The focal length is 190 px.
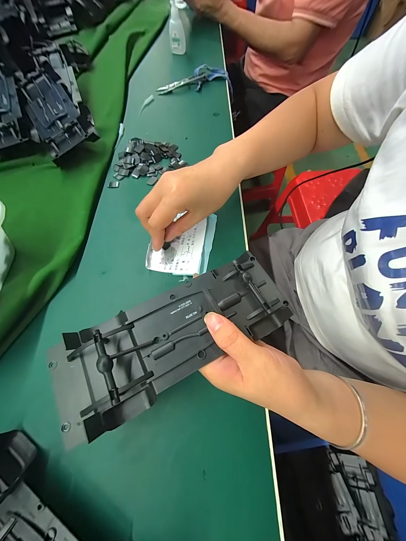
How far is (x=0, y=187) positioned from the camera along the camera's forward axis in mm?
272

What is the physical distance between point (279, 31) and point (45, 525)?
2.963ft

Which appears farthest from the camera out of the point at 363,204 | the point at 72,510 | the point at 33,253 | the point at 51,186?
the point at 51,186

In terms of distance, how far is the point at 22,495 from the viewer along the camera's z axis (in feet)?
0.455

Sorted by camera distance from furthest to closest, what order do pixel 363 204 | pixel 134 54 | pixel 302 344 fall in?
pixel 134 54
pixel 302 344
pixel 363 204

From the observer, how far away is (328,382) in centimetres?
17.7

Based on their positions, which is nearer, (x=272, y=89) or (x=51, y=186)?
(x=51, y=186)

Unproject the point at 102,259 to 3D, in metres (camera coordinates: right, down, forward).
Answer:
(-0.123, -0.013, 0.235)

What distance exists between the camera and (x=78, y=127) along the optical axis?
27.3 centimetres

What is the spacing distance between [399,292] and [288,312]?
105mm

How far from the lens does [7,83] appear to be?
0.951ft

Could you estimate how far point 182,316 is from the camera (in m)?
0.161

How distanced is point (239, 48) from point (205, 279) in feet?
3.388

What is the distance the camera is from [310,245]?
1.089ft

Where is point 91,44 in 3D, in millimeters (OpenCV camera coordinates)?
(-269, -544, 463)

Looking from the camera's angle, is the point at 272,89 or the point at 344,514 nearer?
the point at 344,514

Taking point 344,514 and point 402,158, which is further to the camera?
point 344,514

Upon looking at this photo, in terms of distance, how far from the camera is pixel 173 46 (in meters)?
0.431

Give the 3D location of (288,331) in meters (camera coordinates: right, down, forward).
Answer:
(0.155, 0.111, 0.349)

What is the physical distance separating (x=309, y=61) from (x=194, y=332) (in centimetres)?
85.8

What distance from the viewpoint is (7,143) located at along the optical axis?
10.71 inches

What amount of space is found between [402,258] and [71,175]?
0.417 meters

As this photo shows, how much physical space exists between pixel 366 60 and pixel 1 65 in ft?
1.643
